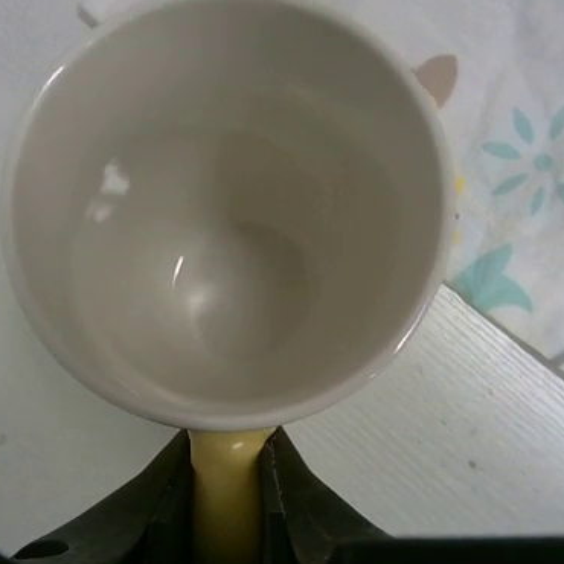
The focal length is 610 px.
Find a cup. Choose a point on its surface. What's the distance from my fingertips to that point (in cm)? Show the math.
Where the fingertips would meet: pixel (233, 436), depth: about 14.9 cm
Cup: pixel (229, 186), depth: about 14.7 cm
Ahead = object depth - fingertip depth = 14.7 - 14.9 = -0.2 cm
Right of the fingertips: about -0.1 cm
Down from the fingertips: about -6.1 cm
Straight-line distance = sqrt(ahead^2 + right^2 + down^2) = sqrt((-0.2)^2 + (-0.1)^2 + (-6.1)^2) = 6.1 cm
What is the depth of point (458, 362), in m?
0.204
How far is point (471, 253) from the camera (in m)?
0.203
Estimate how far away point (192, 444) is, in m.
0.120
